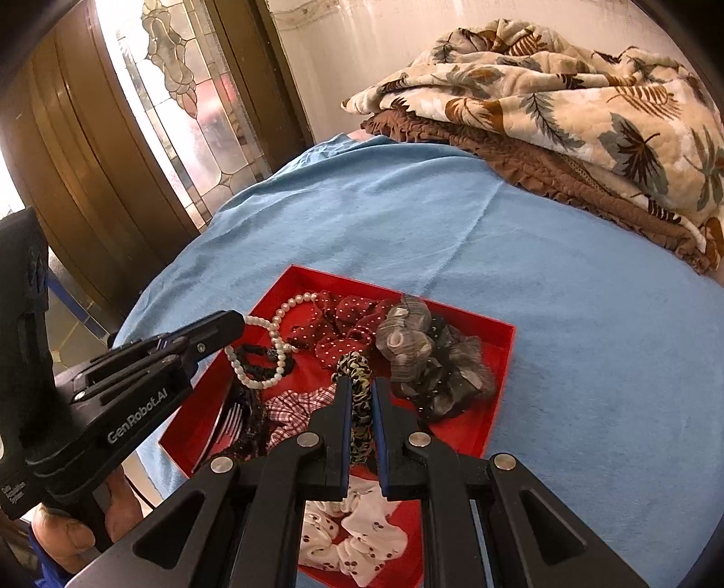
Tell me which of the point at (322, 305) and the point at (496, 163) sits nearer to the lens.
It looks like the point at (322, 305) is nearer.

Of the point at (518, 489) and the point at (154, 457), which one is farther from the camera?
The point at (154, 457) is further.

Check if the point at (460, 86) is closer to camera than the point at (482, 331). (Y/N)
N

